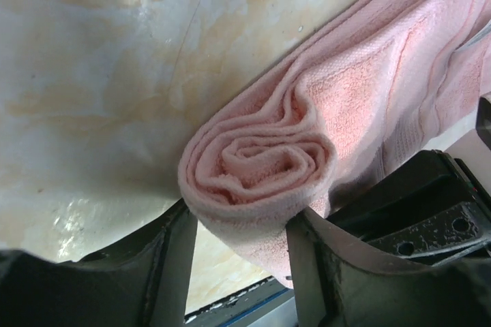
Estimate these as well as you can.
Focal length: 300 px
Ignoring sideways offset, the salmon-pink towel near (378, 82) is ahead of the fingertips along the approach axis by 50 mm.
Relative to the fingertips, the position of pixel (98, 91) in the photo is higher.
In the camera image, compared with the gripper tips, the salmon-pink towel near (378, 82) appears higher.
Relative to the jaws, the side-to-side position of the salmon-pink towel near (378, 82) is 73 mm right.
